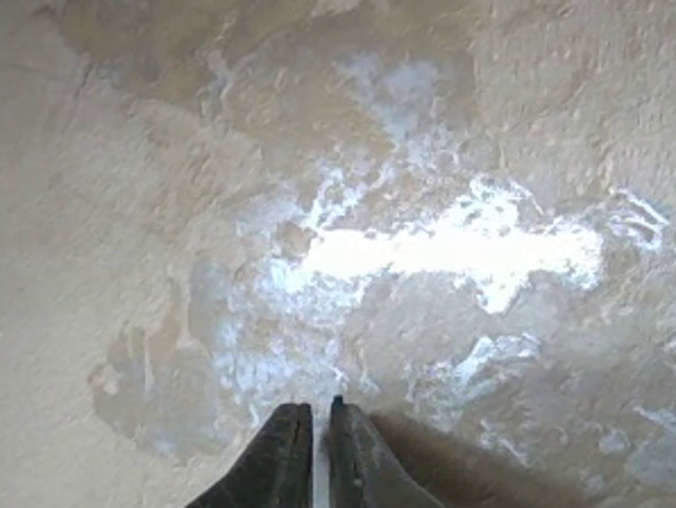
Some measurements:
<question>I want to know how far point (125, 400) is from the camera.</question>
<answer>around 0.178 m</answer>
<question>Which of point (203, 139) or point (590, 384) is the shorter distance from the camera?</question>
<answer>point (590, 384)</answer>
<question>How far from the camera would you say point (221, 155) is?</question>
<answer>around 0.174 m</answer>
